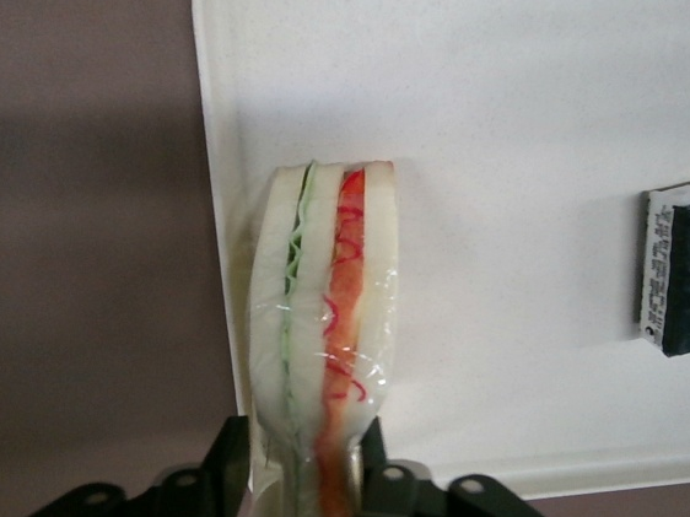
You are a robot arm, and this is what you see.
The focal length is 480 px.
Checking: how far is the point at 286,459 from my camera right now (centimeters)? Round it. 13
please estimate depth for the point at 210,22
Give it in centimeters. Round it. 17
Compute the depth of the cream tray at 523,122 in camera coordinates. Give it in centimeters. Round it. 19
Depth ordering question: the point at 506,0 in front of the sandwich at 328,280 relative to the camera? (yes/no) No
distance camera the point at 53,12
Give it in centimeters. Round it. 17
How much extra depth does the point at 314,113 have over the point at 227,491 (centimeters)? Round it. 7
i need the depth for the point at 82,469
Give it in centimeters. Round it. 24
